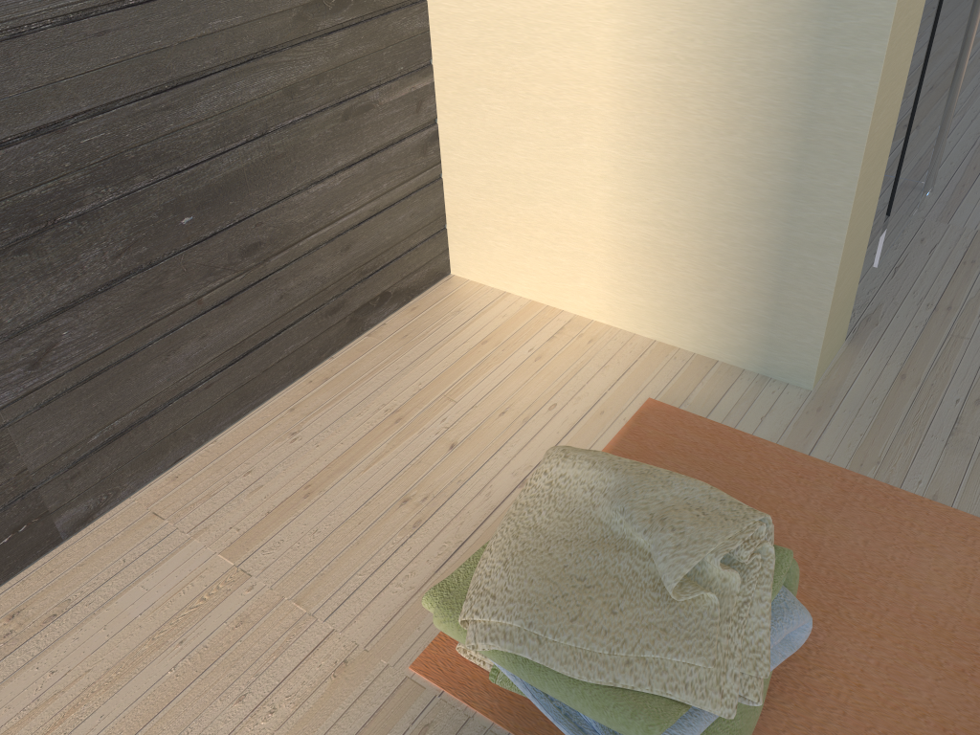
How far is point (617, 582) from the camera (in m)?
1.047
